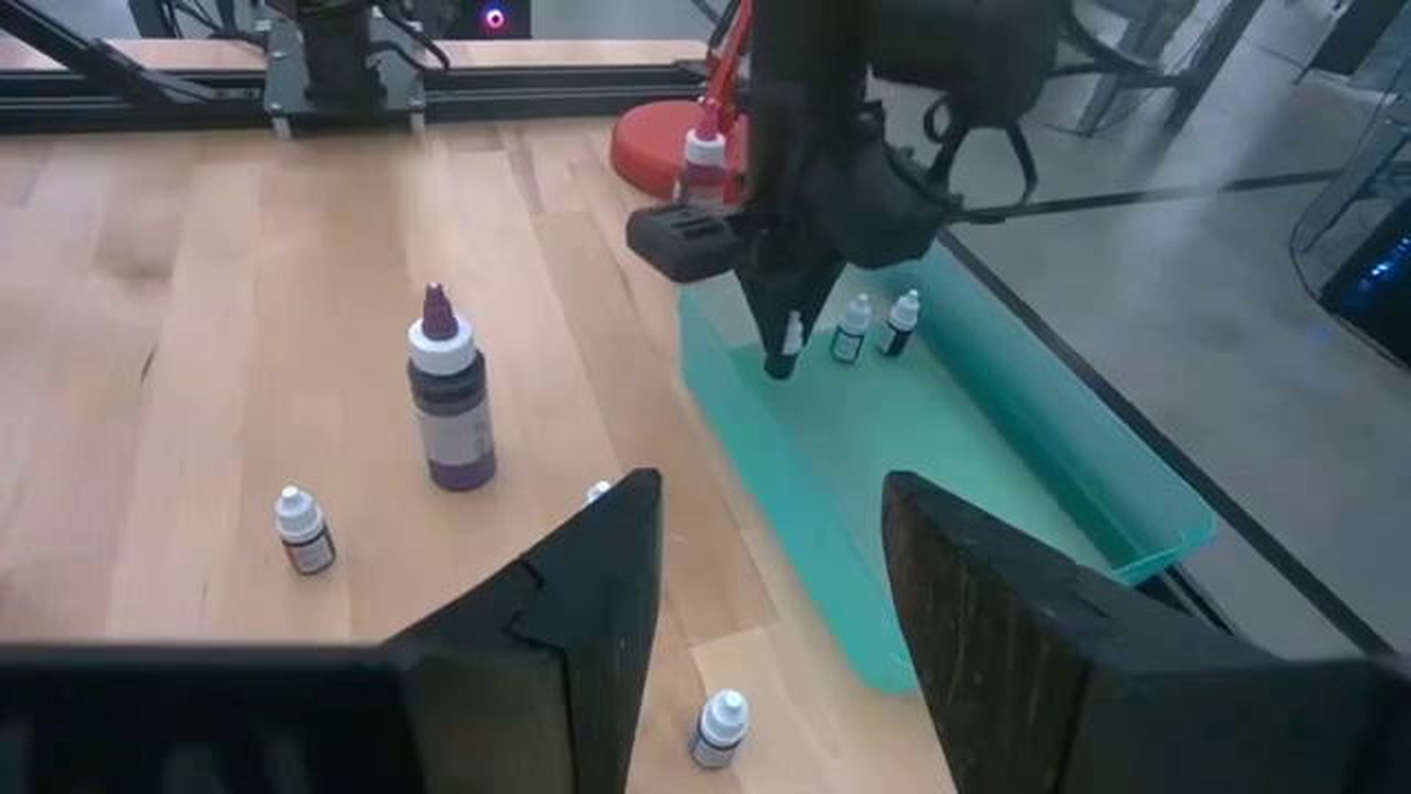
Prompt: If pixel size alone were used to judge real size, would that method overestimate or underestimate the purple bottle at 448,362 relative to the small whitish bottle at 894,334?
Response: Overestimate

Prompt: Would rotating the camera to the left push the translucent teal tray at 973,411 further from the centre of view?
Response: Yes

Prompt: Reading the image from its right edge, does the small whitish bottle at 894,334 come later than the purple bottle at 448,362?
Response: No

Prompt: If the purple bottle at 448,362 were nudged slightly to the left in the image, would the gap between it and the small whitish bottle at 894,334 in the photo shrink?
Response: No

